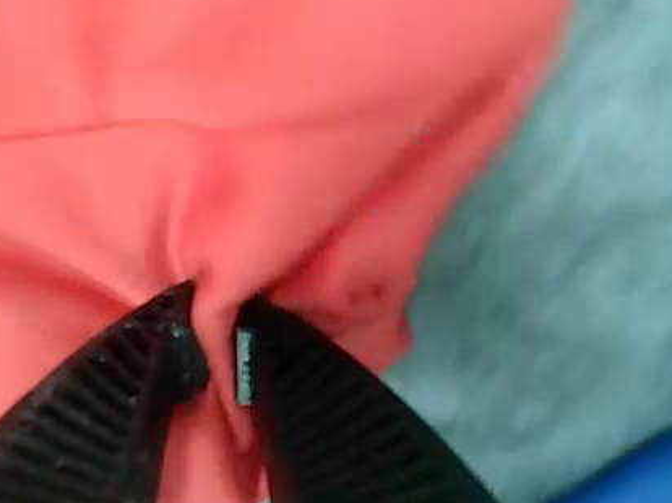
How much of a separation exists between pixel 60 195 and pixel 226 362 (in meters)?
0.038

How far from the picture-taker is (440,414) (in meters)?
0.140

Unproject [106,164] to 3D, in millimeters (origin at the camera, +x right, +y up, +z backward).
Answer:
(-35, 13, -108)

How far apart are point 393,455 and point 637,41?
6.2 centimetres

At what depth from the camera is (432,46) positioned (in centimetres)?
9.6

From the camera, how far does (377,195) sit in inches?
4.25

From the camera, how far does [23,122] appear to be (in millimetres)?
106

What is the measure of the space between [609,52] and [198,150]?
0.057 metres

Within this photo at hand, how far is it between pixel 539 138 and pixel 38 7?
2.85 inches

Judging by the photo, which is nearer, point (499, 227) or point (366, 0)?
point (366, 0)

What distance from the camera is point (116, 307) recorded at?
0.400ft

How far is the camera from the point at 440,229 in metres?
0.116

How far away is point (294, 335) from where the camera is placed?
11.6 cm

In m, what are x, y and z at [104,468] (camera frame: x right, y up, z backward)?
(-0.028, -0.027, -0.090)

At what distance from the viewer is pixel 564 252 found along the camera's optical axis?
0.119m

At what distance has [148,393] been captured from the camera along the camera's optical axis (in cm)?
10.3

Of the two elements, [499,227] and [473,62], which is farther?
[499,227]

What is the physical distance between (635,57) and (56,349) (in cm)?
10.0

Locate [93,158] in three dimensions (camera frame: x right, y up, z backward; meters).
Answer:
(-0.036, 0.014, -0.108)

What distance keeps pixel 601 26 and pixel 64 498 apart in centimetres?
8.9

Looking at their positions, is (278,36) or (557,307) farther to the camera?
(557,307)
